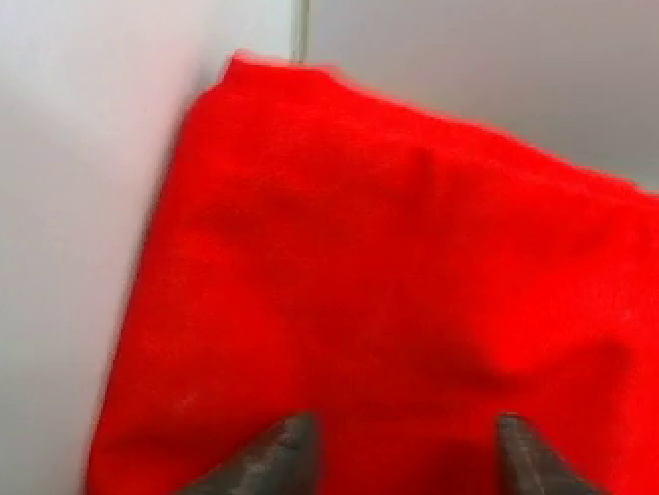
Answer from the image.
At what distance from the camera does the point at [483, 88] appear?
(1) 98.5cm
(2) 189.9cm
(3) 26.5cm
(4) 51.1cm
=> 3
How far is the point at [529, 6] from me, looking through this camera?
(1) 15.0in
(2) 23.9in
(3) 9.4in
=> 3
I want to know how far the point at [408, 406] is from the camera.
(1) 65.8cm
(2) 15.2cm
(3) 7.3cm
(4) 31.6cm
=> 2
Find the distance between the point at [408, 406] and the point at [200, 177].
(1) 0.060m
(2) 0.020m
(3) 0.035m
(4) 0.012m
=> 1
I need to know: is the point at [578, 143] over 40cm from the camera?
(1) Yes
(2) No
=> 2
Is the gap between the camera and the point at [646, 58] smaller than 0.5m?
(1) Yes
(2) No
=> 1
